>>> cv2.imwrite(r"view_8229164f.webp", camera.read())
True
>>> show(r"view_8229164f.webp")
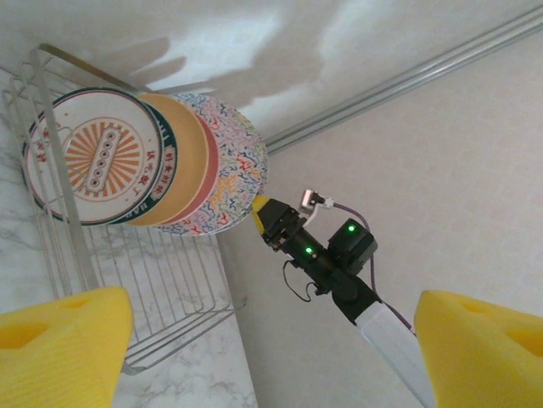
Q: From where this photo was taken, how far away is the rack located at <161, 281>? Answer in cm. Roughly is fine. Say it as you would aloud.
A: fifty-nine centimetres
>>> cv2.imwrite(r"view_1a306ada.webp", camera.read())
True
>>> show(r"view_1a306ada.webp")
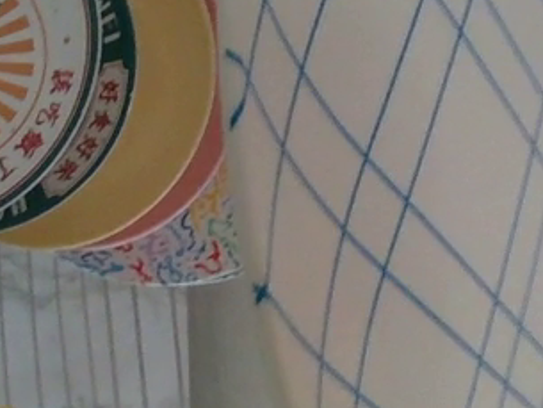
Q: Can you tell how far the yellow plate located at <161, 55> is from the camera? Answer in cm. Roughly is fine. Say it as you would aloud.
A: thirty-eight centimetres
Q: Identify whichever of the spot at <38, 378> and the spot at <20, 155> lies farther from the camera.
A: the spot at <38, 378>
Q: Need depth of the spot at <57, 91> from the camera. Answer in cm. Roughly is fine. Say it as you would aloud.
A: thirty-three centimetres
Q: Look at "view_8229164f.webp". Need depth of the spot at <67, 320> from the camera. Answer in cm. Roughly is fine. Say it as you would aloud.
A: seven centimetres
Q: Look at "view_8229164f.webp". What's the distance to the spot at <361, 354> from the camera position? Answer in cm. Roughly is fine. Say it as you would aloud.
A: seventy-one centimetres
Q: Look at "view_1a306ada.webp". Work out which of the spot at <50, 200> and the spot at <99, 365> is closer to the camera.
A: the spot at <50, 200>
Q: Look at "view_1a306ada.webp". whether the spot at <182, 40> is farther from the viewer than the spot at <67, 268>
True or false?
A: false
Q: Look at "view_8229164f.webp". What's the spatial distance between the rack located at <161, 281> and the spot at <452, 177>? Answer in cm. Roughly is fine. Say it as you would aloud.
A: sixty-three centimetres
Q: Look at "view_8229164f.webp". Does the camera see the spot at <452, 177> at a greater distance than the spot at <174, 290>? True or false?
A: true
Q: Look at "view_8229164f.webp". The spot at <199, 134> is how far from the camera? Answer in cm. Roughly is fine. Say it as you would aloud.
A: forty-eight centimetres
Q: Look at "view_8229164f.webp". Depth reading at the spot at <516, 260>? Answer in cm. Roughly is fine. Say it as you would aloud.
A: sixty-four centimetres
